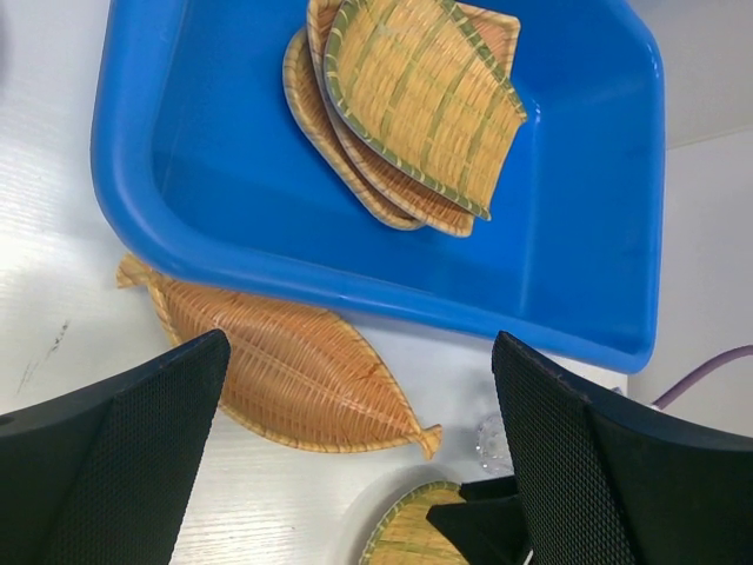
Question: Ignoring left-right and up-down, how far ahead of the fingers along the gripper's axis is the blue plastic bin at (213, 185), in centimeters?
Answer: 18.7 cm more.

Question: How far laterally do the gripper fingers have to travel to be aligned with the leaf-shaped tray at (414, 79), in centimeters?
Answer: 3.8 cm to the right, roughly.

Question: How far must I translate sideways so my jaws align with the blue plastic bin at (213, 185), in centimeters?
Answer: Roughly 11.4 cm to the left.

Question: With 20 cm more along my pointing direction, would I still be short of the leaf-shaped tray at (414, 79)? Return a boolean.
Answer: true

